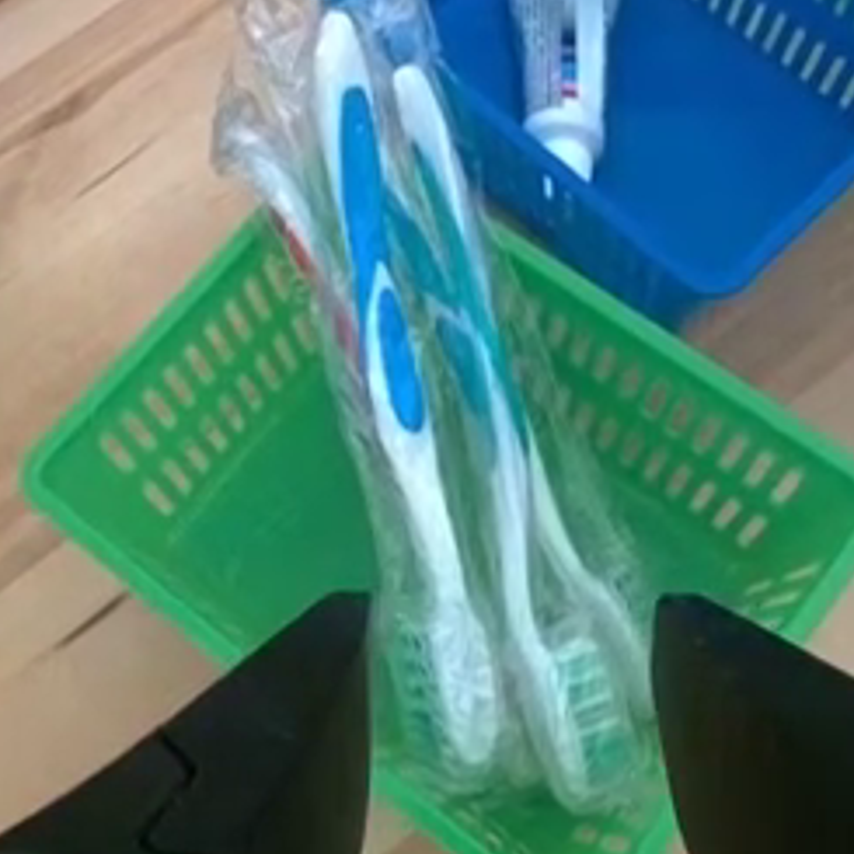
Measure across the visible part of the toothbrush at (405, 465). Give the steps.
Real size ≈ 15.1 cm
Edges: (317, 54), (472, 773)
Size in the image = sqrt((472 - 317)^2 + (773 - 54)^2) = 736 px
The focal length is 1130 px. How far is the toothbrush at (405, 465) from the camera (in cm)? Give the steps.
Depth = focal length * real size / size in the image = 1130 * 15.1 / 736 = 23.2 cm
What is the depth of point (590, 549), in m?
0.257
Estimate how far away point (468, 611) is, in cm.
23.6
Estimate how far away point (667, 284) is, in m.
0.260
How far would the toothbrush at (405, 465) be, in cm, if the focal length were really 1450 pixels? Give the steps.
Depth = focal length * real size / size in the image = 1450 * 15.1 / 736 = 29.7 cm
